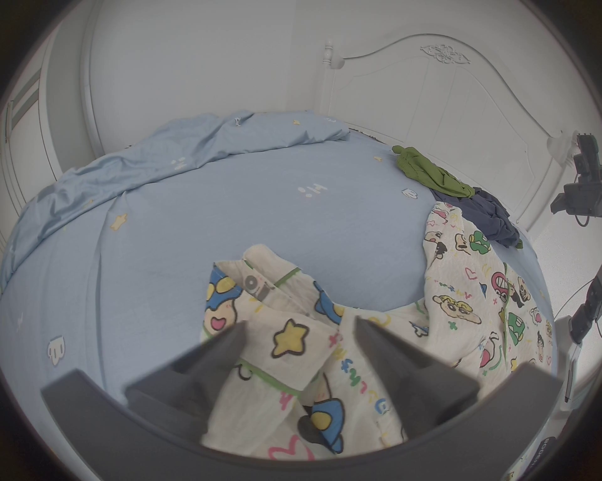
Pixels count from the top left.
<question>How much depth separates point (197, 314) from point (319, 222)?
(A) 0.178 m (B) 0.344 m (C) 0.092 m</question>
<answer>C</answer>
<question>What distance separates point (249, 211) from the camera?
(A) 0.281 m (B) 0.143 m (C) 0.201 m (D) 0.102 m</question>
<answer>C</answer>
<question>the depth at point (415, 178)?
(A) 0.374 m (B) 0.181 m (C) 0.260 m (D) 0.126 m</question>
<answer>A</answer>
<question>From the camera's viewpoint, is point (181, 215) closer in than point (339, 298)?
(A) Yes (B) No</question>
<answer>B</answer>
